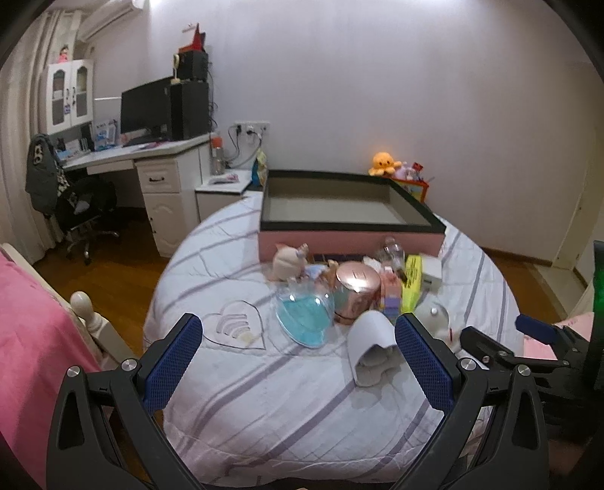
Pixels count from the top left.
The photo places the box at (336,213) at a depth of seventeen inches.
From the viewpoint of this photo, the rose-gold lid at (355,276) is nine inches away.
The width of the rose-gold lid at (355,276) is two inches.
A straight line from the box at (336,213) to the rose-gold lid at (355,276) would be nine inches long.
